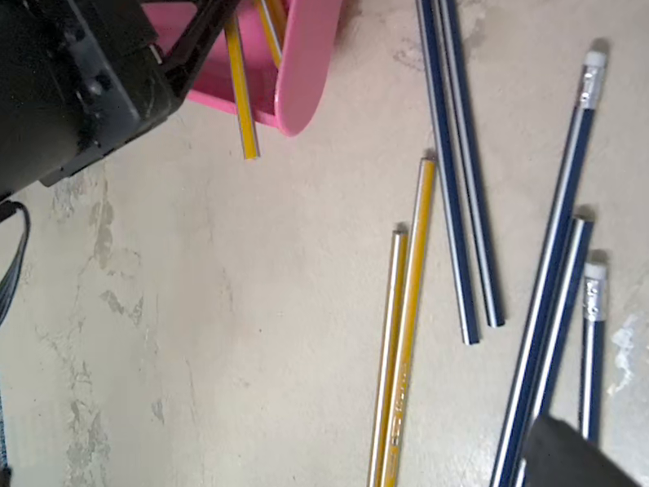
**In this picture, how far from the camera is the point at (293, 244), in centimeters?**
32.7 cm.

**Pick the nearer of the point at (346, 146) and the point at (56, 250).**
The point at (346, 146).

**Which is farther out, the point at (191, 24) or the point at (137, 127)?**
The point at (191, 24).

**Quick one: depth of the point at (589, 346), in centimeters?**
23.1 cm.

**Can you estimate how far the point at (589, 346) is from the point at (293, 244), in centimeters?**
15.6 cm.

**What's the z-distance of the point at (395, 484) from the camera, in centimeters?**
30.9 cm.

